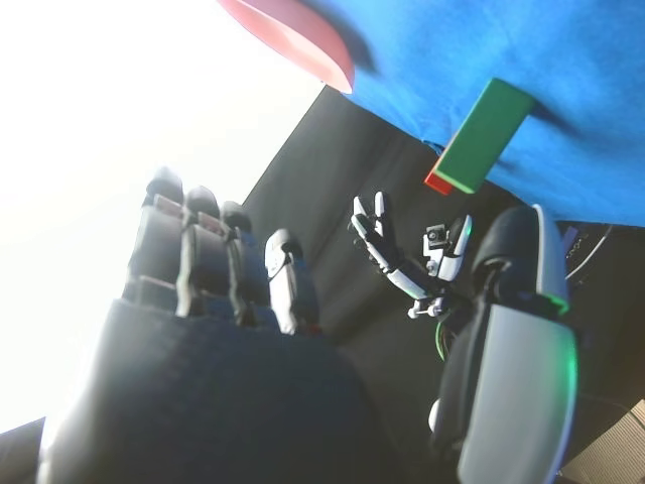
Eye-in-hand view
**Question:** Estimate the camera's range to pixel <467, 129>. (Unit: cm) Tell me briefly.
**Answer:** Close to 19 cm.

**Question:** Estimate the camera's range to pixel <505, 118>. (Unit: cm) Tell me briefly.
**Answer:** Close to 18 cm.

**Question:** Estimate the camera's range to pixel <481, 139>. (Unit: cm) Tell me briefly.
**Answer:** Close to 19 cm.

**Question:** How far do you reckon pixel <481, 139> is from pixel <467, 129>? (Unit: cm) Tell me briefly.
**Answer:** They're about 1 cm apart.

